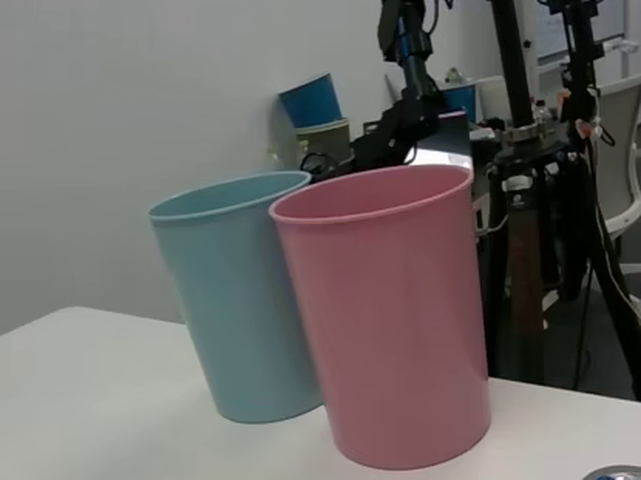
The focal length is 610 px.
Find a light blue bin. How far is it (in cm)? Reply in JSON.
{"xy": [224, 258], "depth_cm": 53.8}
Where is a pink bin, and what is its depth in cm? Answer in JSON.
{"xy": [386, 289], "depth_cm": 43.3}
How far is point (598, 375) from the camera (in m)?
2.11
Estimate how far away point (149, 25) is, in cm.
169.9
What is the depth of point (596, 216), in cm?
92.7
